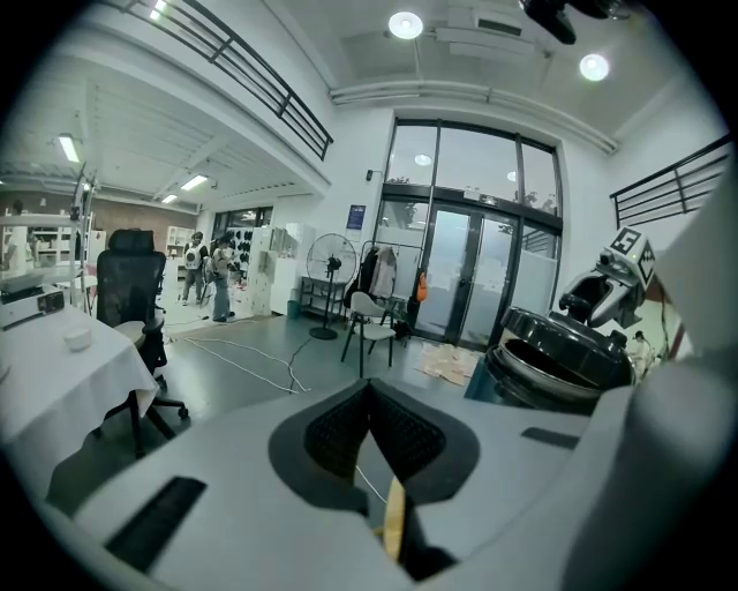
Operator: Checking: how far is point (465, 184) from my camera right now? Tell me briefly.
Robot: Its depth is about 2.65 m.
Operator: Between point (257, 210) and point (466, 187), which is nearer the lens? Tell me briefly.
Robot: Point (466, 187) is nearer.
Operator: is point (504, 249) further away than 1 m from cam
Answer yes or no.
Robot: Yes
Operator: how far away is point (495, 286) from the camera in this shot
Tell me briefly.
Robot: 2.65 m or so.
